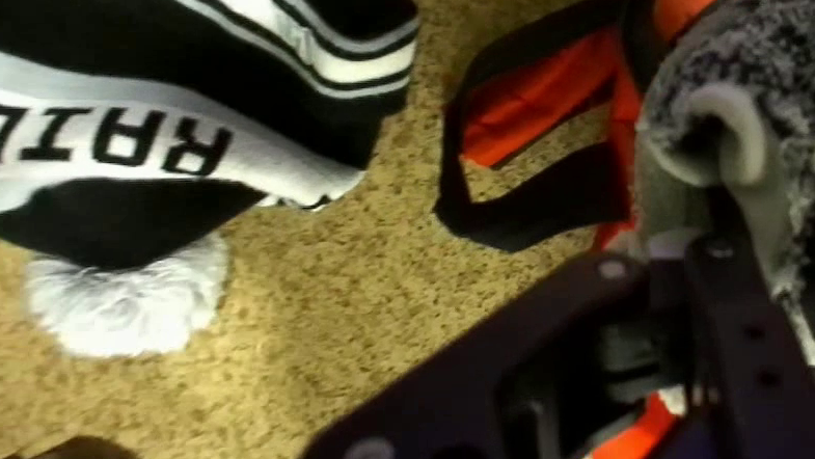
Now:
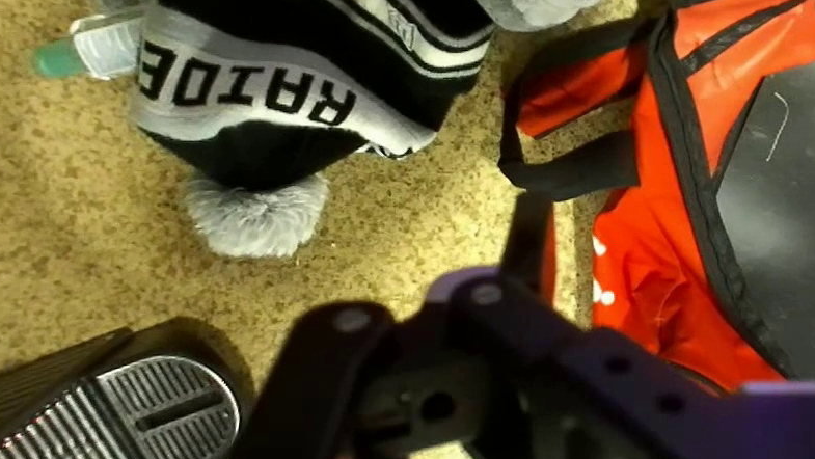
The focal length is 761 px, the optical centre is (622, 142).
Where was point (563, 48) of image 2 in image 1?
[512, 44]
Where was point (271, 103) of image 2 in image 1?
[101, 154]
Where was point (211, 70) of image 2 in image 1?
[14, 114]
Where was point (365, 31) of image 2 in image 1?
[248, 44]
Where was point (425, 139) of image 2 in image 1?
[346, 182]
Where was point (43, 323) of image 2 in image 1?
out of view
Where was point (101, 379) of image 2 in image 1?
out of view
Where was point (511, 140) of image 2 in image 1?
[454, 173]
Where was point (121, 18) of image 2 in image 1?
out of view
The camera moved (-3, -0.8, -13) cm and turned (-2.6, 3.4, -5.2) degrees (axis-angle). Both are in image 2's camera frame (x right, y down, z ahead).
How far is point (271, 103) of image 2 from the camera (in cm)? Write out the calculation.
In image 1: (101, 154)
Lens distortion: small
Corrected for the turn = (101, 154) rotated by (2.6, -3.4, 5.2) degrees = (34, 68)
Shift in x = 34 − 271 = -237 px
Pixels from centre = 34 − 622 = -588 px
Depth = (focal length × move right − pixels from centre × move ahead) ÷ shift = (761 × (-3) − (-588) × (-13)) ÷ (-237) = (-2283 − 7644) ÷ (-237) = -9927 ÷ (-237) = 41.9 cm
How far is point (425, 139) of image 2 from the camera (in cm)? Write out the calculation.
In image 1: (346, 182)
Lens distortion: small
Corrected for the turn = (346, 182) rotated by (2.6, -3.4, 5.2) degrees = (293, 120)
Shift in x = 293 − 425 = -132 px
Pixels from centre = 293 − 622 = -329 px
Depth = (focal length × move right − pixels from centre × move ahead) ÷ shift = (761 × (-3) − (-329) × (-13)) ÷ (-132) = (-2283 − 4277) ÷ (-132) = -6560 ÷ (-132) = 49.7 cm
